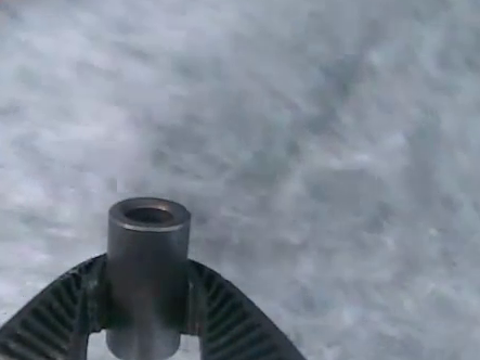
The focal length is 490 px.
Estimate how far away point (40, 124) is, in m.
0.13
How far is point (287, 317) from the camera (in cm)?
14.4
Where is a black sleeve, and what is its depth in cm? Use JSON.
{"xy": [148, 242], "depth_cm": 10.6}
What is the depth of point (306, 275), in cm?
14.0
